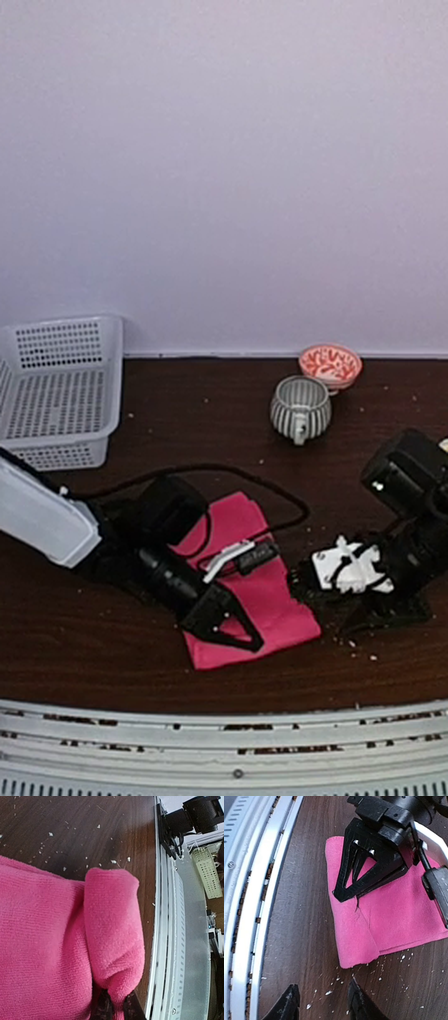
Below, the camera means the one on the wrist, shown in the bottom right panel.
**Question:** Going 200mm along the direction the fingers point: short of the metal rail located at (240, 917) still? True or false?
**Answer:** False.

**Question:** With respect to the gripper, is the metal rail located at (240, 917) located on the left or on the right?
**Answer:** left

